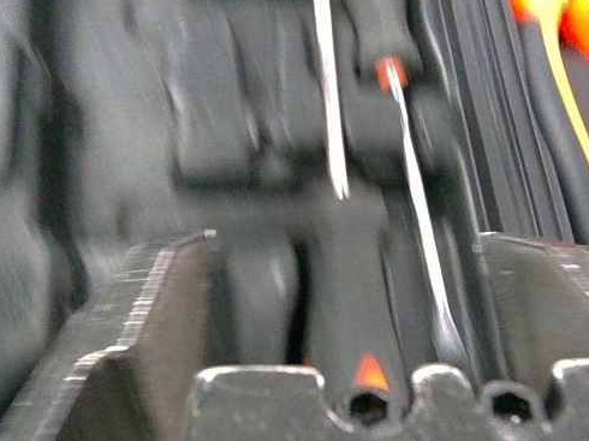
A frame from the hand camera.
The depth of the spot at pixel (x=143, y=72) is 14.8 cm.
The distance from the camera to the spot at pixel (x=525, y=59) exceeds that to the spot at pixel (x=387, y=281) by 2.5 cm.
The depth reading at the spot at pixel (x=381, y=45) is 15.4 cm.
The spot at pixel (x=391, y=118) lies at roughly 14.5 cm from the camera.
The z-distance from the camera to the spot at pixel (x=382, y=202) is 13.6 cm.
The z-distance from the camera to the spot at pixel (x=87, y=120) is 13.9 cm.
